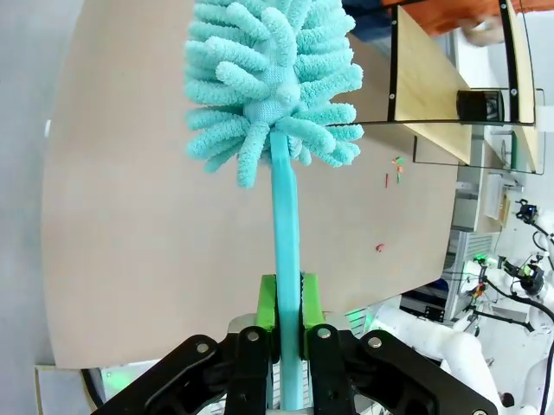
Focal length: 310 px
Pixel (115, 35) and pixel (209, 303) differ in depth, and the closer of them is pixel (115, 35).
Relative to pixel (332, 383), pixel (36, 180) is further back by 86.3 cm.
The estimated depth of pixel (423, 211) from the camera is 87.4 cm.
The direct distance between pixel (423, 211) and pixel (36, 180) works out to 136.2 cm.
Of pixel (115, 329) and pixel (267, 185), the shallower in depth is pixel (115, 329).
Measured in 3D, the distance from pixel (267, 185) to pixel (115, 35) is 31.2 cm.
The segment joining pixel (332, 383) and pixel (115, 329) has a length of 37.7 cm.
